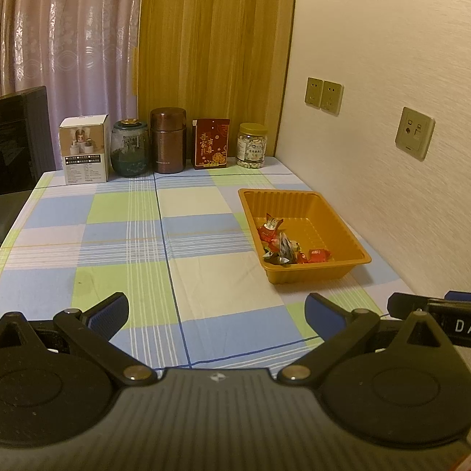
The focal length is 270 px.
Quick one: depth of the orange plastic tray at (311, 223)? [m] Around 0.633 m.
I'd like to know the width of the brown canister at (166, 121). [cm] Around 10.8 cm.
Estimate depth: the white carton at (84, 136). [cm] Around 64.8 cm.
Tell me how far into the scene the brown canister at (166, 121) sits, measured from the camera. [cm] Around 73.1 cm.
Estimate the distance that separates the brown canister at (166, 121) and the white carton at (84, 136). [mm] Around 240 mm.
